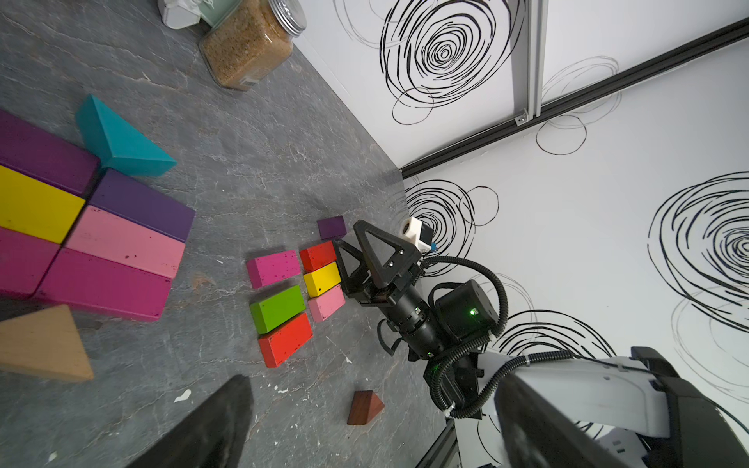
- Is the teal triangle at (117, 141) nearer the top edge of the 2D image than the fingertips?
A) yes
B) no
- A
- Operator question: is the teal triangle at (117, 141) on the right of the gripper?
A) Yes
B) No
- B
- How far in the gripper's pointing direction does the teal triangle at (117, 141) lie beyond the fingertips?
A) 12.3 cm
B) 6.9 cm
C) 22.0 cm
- A
